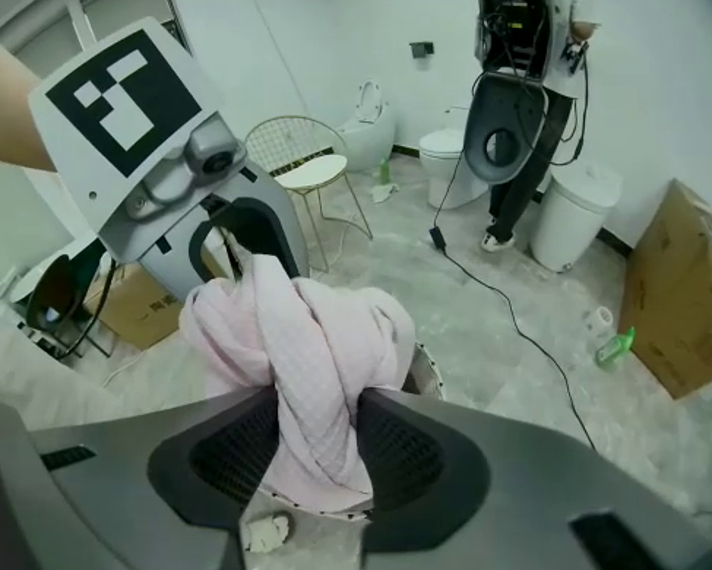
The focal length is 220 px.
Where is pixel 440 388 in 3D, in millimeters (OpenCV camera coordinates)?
(178, 209, 426)

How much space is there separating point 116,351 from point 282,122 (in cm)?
253.3

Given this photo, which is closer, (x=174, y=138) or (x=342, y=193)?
(x=174, y=138)

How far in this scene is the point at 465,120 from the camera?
125.0 centimetres

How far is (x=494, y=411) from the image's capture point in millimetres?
717

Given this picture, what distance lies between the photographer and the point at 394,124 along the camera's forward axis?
1.84 metres

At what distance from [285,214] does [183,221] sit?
2.74 inches

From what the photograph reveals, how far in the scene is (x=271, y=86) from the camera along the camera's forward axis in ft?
5.18

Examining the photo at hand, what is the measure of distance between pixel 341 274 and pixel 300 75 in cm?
214.8

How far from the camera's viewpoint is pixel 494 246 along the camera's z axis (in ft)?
3.86

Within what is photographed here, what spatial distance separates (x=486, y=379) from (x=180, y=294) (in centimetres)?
99.9

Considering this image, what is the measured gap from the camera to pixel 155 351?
0.89m

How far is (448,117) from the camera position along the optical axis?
1340 millimetres

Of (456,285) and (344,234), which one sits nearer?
(456,285)

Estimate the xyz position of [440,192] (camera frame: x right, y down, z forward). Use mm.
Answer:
(590, -621, 1413)

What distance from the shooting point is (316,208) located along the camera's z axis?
1.66m

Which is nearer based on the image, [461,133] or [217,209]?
[217,209]

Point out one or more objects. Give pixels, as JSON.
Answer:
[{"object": "cloth", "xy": [300, 338]}]
